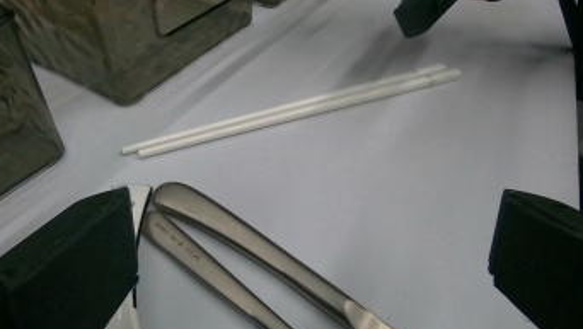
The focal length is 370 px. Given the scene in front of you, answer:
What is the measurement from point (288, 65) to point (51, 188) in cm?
18.1

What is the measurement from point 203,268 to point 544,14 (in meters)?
0.450

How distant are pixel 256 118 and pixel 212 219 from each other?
0.267ft

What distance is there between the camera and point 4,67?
0.494ft

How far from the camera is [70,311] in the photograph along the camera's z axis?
6.2 cm

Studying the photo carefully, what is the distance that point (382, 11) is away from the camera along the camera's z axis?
0.370 meters

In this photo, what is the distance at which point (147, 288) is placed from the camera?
0.154 meters

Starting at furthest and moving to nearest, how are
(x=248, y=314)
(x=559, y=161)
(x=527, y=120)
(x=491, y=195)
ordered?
(x=527, y=120), (x=559, y=161), (x=491, y=195), (x=248, y=314)

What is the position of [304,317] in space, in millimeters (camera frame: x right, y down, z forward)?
(5, 66, 156)

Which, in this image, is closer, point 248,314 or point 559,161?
point 248,314

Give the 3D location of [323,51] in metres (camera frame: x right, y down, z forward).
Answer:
(0.025, -0.091, 0.305)

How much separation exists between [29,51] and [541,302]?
296mm

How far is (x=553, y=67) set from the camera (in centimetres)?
33.3

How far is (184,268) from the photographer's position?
163 mm

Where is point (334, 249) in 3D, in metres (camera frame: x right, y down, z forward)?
(0.021, 0.042, 0.179)

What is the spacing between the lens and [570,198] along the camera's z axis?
0.224 meters

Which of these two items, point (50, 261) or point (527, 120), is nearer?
point (50, 261)

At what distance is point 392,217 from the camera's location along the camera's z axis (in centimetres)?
19.8

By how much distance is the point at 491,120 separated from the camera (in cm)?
26.9

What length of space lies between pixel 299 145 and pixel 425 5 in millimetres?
104

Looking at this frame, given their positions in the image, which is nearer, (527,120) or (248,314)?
(248,314)

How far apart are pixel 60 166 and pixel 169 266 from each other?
8.8 cm

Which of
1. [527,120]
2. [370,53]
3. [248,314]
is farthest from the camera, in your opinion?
[370,53]
